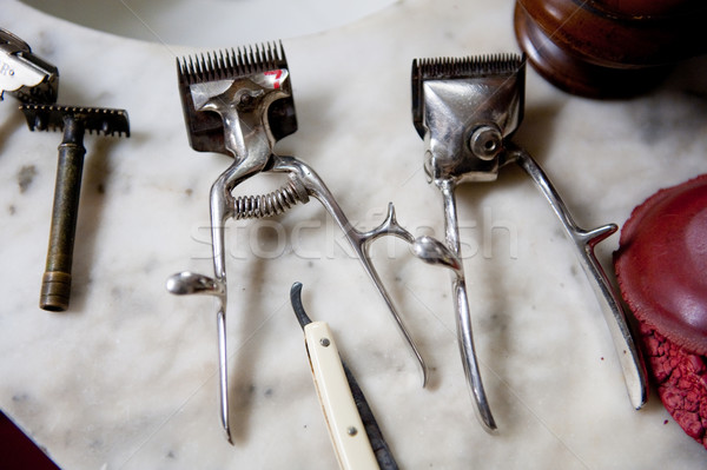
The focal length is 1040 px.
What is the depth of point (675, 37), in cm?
40.8
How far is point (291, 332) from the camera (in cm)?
43.2
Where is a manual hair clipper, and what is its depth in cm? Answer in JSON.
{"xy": [249, 136], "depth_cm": 43.3}
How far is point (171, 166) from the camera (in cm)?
46.0
